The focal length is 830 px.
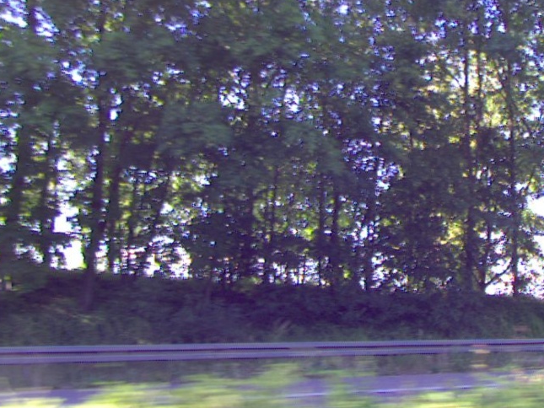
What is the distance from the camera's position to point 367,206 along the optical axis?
78.3 feet

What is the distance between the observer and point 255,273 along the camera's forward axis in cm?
2592

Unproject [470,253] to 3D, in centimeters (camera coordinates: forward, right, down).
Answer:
(2532, 612, 145)

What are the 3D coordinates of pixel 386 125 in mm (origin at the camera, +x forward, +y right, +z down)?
(20811, 2859, -1860)

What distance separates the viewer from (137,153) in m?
18.4

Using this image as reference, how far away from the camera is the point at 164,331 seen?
19907mm

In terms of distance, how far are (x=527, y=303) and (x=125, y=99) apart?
16.5 meters

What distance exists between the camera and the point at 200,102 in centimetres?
1722

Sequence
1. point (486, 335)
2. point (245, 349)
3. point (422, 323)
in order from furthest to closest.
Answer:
point (422, 323)
point (486, 335)
point (245, 349)

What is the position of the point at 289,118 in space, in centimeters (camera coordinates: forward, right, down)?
(1831, 40, -177)

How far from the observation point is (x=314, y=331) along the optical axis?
2288 cm

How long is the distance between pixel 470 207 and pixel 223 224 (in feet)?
25.1

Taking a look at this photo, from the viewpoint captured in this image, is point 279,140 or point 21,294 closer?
point 279,140

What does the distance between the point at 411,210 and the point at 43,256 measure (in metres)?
10.5

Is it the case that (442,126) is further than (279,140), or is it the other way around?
(442,126)

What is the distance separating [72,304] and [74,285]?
1112 mm

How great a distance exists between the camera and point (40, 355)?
1590cm

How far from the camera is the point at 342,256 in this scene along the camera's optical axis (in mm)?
22720

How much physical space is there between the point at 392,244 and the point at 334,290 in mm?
2733

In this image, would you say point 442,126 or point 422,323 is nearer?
point 442,126

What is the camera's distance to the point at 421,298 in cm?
2698

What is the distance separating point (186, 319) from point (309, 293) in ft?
12.4

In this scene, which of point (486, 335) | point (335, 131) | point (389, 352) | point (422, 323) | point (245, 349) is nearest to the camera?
point (245, 349)
